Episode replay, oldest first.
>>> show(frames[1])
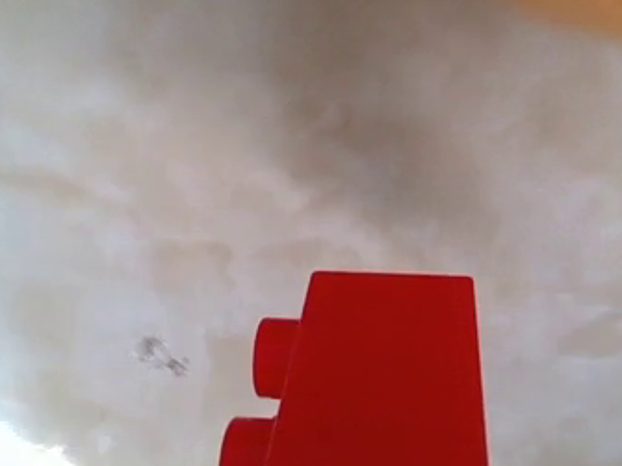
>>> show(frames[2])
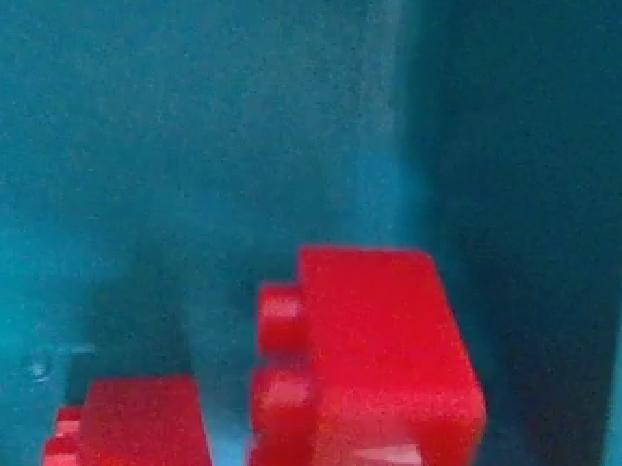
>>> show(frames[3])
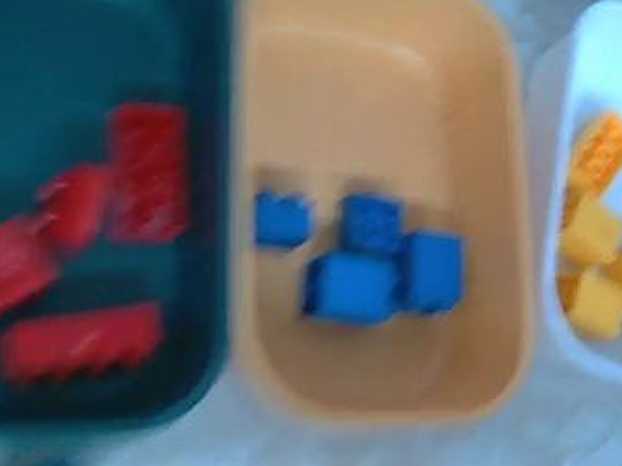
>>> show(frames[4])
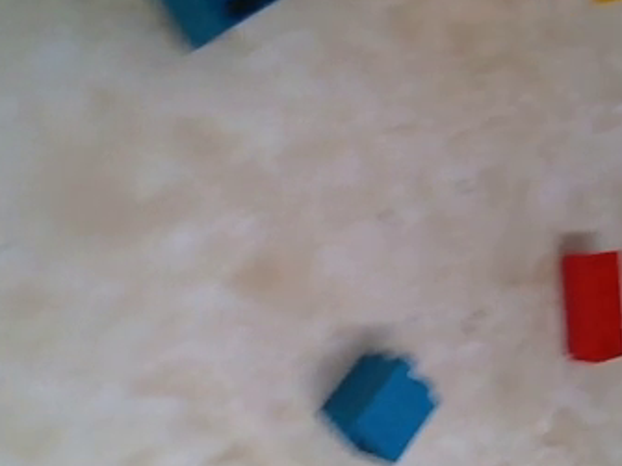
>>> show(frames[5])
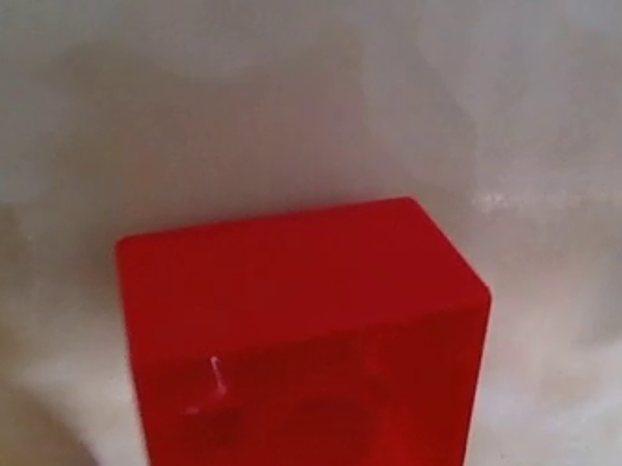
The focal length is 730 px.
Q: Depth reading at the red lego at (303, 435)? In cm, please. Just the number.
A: 6.7
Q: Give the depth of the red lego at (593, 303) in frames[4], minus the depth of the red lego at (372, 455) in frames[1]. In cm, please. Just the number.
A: 35.4
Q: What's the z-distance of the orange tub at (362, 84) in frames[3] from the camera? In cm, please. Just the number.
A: 45.0
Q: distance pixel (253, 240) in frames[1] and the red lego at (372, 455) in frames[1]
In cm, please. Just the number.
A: 12.0
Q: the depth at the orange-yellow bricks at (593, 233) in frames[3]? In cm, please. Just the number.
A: 45.8
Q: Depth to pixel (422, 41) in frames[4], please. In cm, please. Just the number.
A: 38.4
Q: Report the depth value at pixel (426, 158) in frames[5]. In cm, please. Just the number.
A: 8.2
